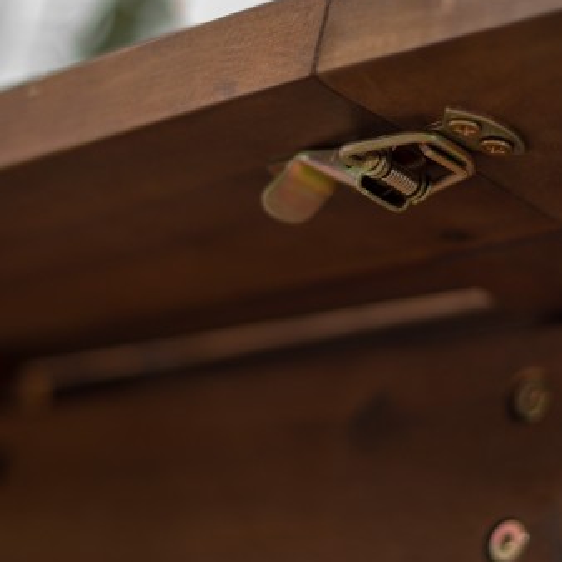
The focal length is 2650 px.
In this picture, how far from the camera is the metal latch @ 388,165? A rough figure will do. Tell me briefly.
Looks like 63 cm.
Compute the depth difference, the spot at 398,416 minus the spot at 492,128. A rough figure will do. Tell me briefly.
16 cm farther.
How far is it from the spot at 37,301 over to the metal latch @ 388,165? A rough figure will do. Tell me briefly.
I get 22 cm.
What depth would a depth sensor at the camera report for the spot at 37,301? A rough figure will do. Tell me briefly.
Roughly 81 cm from the viewpoint.
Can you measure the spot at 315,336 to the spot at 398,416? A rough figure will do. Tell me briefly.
They're about 6 cm apart.
